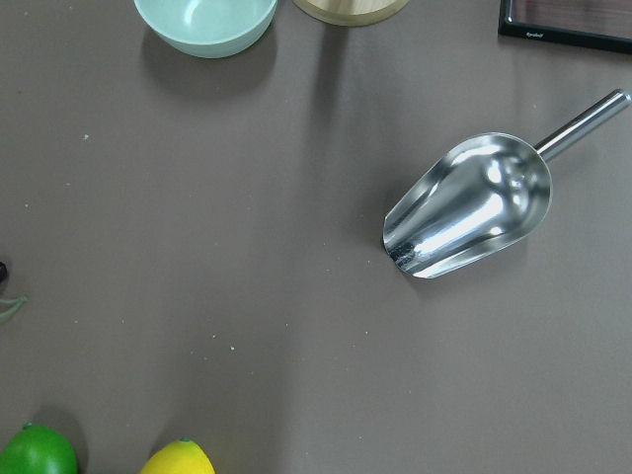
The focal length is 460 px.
distance from camera to the surface at column 377, row 375 = 39.4 cm
the surface at column 427, row 137 observed depth = 43.8 cm
camera range to the surface at column 329, row 395 = 39.1 cm
